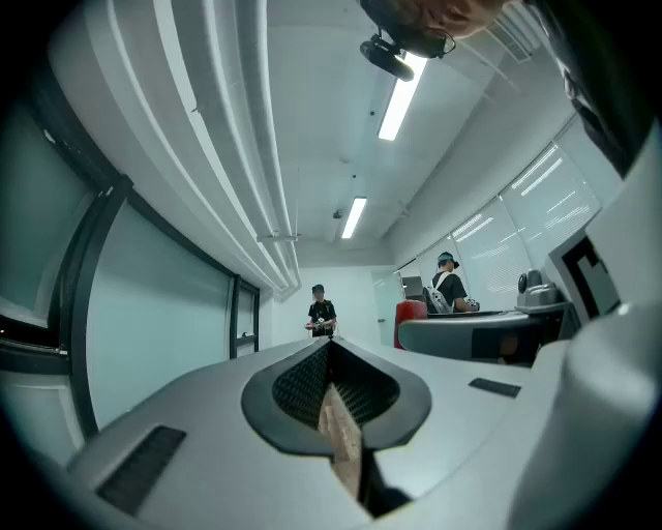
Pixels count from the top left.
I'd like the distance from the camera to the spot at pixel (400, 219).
156.3 in
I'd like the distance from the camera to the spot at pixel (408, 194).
118.1 in
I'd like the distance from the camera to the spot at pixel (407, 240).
152.2 in
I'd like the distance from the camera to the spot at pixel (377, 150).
79.3 in
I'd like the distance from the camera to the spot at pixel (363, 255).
177.3 in
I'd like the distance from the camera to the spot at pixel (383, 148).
78.0 in
